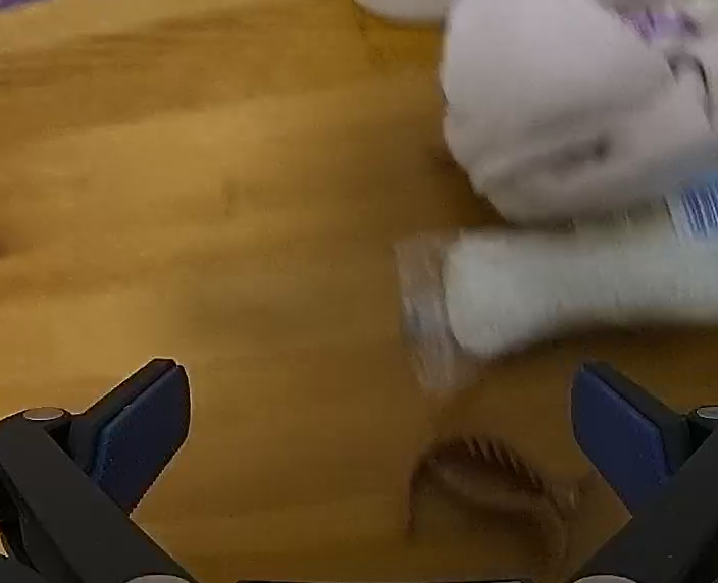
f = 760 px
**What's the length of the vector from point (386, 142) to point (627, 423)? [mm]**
That's roughly 159 mm.

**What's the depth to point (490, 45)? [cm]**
20 cm.

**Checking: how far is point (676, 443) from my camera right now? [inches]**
It's 4 in away.

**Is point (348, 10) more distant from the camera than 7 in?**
yep

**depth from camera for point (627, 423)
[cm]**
I'd estimate 11 cm.

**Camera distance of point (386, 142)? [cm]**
I'd estimate 25 cm.

